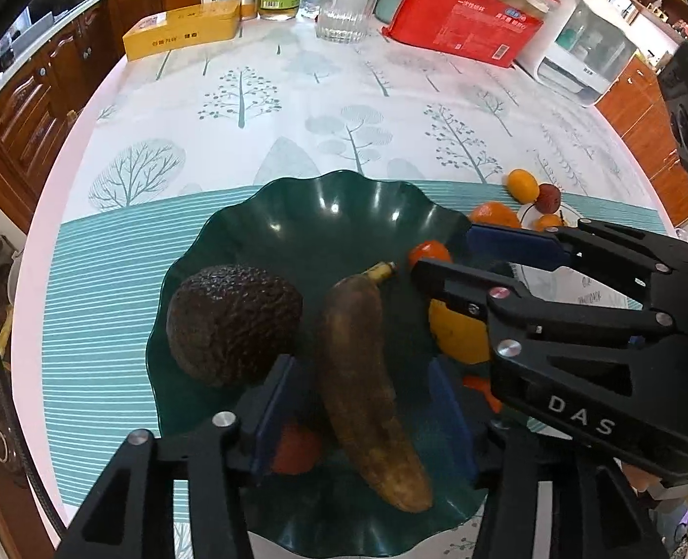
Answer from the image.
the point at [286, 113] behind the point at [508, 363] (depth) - 19 centimetres
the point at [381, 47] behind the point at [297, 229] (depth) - 17 centimetres
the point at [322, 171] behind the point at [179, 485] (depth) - 10 centimetres
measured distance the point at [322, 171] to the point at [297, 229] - 7 centimetres
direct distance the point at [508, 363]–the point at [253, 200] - 17 centimetres
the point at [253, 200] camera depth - 18 centimetres
